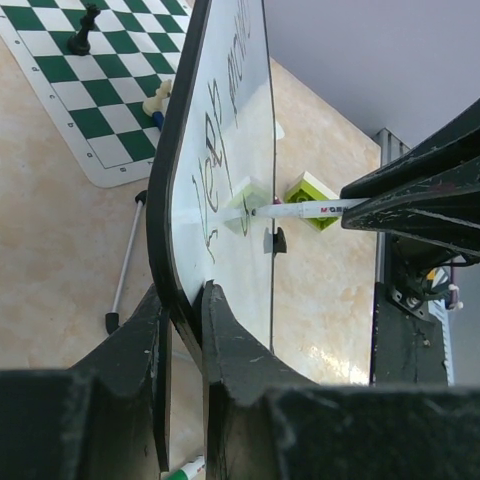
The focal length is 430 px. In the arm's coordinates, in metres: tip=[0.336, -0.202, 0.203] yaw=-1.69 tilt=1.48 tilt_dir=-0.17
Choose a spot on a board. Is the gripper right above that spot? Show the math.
Board: at (94, 87)
Spot straight below the gripper: (184, 296)
Offset right in the picture: about -0.018 m
Offset up in the picture: about 0.332 m
Picture right, in the arm's axes = (cos(yaw), sin(yaw)) = (cos(-1.69), sin(-1.69)) = (-0.119, -0.993)
Picture up, in the arm's axes = (-sin(yaw), cos(yaw)) = (0.993, -0.119)
Move = offset right * picture right + offset up * picture up = -0.018 * (-0.119, -0.993) + 0.332 * (0.993, -0.119) = (0.332, -0.022) m
New position = tip + move = (0.336, -0.202) + (0.332, -0.022) = (0.668, -0.224) m
Length of the move = sqrt(0.332^2 + (-0.022)^2) = 0.333 m
Lined up (within 0.02 m)? 0.333 >= 0.02, so no
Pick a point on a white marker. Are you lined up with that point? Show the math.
White marker: at (320, 209)
Spot straight below the gripper: (184, 296)
Offset right in the picture: about 0.102 m
Offset up in the picture: about 0.091 m
Picture right, in the arm's axes = (cos(yaw), sin(yaw)) = (cos(-1.69), sin(-1.69)) = (-0.119, -0.993)
Picture up, in the arm's axes = (-sin(yaw), cos(yaw)) = (0.993, -0.119)
Move = offset right * picture right + offset up * picture up = 0.102 * (-0.119, -0.993) + 0.091 * (0.993, -0.119) = (0.078, -0.112) m
New position = tip + move = (0.336, -0.202) + (0.078, -0.112) = (0.414, -0.314) m
Length of the move = sqrt(0.078^2 + (-0.112)^2) = 0.136 m
Lined up (within 0.02 m)? 0.136 >= 0.02, so no
